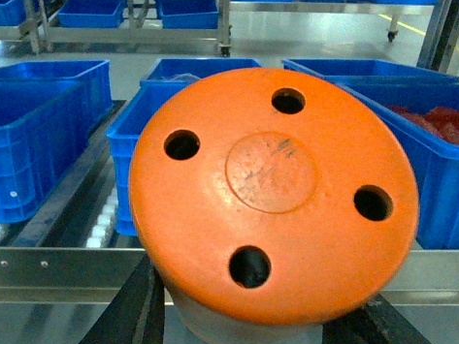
The estimated width of the orange cap is 0.050 meters.
